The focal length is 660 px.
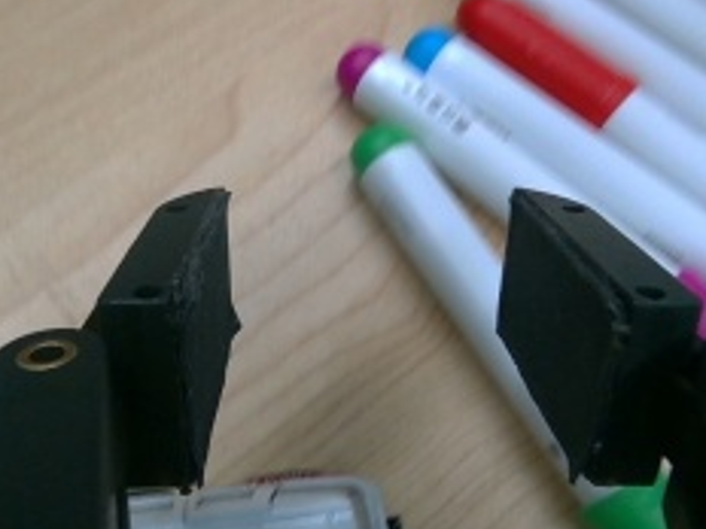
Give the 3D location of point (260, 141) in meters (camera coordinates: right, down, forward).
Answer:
(-0.023, -0.030, 0.162)

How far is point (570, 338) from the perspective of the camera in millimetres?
86

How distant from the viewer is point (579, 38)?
0.164 metres

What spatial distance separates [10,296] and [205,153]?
5.5 cm

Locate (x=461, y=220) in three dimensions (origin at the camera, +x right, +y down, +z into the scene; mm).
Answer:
(23, -9, 143)

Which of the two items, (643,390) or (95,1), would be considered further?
(95,1)

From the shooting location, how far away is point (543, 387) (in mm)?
94

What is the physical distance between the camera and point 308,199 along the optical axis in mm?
156

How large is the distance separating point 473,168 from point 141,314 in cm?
9.4

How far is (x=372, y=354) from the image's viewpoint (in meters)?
0.142

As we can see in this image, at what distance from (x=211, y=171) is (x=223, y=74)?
29 mm

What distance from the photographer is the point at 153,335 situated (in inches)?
2.99

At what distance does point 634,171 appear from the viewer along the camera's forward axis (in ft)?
0.483

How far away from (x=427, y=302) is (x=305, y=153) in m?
0.047

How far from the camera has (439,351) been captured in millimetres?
143

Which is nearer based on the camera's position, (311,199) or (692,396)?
(692,396)

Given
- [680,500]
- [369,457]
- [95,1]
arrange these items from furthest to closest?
[95,1]
[369,457]
[680,500]

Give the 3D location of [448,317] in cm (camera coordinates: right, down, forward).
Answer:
(2.1, 1.2, 14.6)

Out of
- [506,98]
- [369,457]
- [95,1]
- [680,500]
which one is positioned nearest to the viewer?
[680,500]

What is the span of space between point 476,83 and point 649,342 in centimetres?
9.6

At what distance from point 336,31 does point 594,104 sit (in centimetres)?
6.9

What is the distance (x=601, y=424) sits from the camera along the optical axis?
0.260 ft

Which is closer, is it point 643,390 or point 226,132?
point 643,390
